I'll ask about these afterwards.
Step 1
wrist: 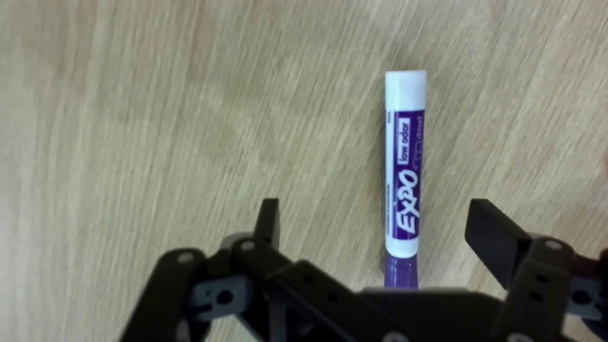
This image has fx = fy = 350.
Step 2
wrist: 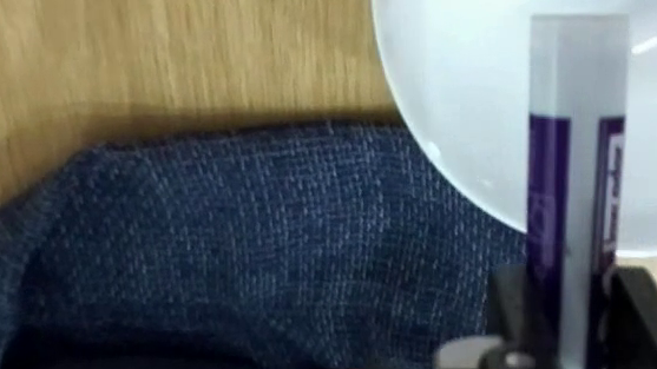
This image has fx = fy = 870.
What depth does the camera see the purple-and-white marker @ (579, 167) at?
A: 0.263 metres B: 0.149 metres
B: 0.149 metres
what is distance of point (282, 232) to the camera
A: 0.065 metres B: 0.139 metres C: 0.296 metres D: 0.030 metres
C: 0.296 metres
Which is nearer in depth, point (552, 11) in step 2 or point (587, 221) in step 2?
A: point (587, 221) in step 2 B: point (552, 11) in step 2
A: point (587, 221) in step 2
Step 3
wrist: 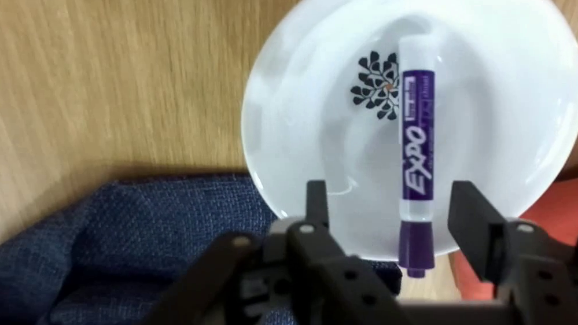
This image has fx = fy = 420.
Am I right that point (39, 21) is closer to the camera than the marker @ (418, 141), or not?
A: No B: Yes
A: No
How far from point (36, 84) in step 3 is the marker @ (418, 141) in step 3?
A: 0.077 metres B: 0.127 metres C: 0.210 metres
C: 0.210 metres
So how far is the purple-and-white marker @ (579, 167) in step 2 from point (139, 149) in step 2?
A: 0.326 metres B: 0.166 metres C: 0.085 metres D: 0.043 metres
B: 0.166 metres
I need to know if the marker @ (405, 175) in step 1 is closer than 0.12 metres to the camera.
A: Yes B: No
B: No
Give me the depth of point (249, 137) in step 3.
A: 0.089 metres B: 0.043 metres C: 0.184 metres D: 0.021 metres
C: 0.184 metres
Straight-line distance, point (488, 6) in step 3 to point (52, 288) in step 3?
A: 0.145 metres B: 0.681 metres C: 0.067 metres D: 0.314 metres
D: 0.314 metres
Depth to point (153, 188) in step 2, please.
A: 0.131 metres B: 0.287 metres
B: 0.287 metres
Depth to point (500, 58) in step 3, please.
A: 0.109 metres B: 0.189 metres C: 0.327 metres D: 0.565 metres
B: 0.189 metres
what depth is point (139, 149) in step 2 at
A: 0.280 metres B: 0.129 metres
A: 0.280 metres
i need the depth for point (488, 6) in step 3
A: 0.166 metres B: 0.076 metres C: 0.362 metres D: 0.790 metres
A: 0.166 metres
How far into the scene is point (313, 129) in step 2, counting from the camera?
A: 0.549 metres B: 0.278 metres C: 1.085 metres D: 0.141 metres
B: 0.278 metres
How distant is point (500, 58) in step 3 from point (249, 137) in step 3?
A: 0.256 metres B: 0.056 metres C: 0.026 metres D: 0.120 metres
D: 0.120 metres
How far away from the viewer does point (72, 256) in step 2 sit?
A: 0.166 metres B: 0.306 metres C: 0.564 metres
B: 0.306 metres
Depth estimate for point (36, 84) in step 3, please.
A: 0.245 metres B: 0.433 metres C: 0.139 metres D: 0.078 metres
A: 0.245 metres
